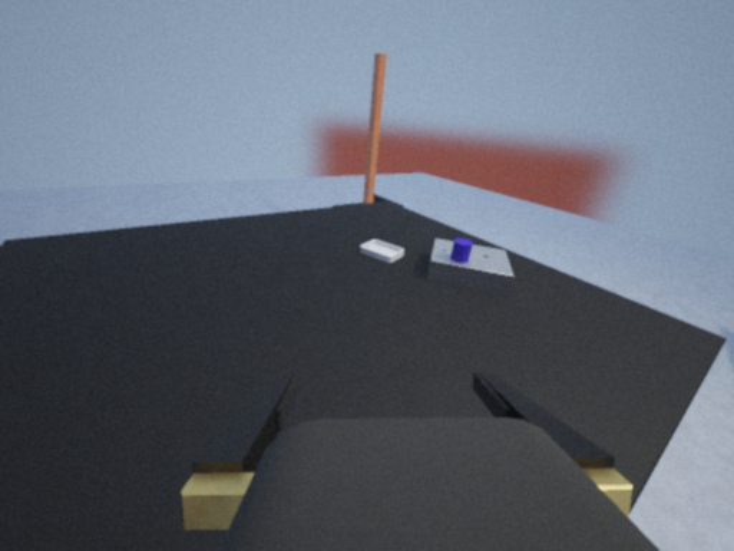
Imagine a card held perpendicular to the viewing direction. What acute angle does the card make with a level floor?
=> 62 degrees.
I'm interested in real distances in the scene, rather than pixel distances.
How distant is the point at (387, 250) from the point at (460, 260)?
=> 6.0 inches.
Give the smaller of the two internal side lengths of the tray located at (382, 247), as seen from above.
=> 1.8 inches.
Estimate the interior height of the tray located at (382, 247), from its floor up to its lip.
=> 0.3 inches.
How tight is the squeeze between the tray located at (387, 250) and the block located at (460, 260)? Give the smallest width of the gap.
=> 2.1 inches.
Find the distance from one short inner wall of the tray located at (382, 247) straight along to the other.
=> 2.5 inches.
